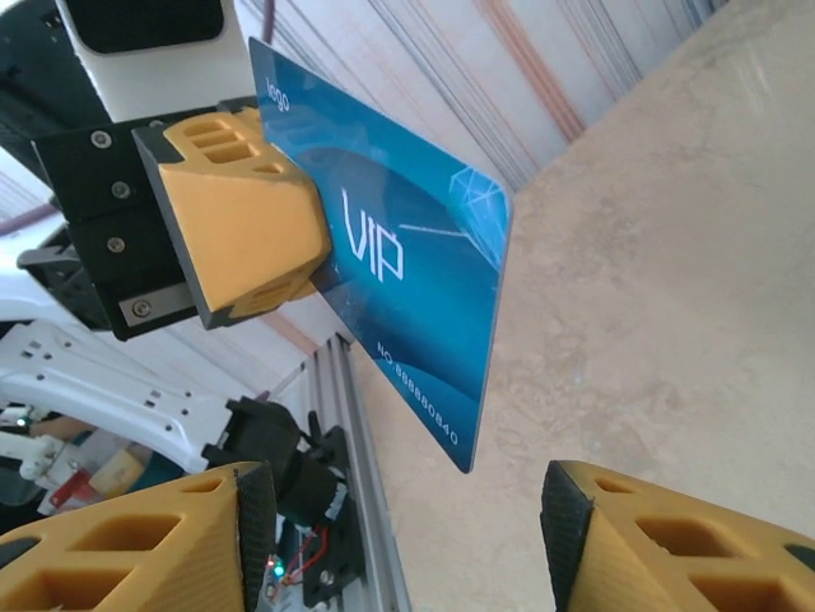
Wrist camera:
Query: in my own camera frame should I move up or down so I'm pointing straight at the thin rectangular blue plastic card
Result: In image space, the end effector points at the thin rectangular blue plastic card after moving up.
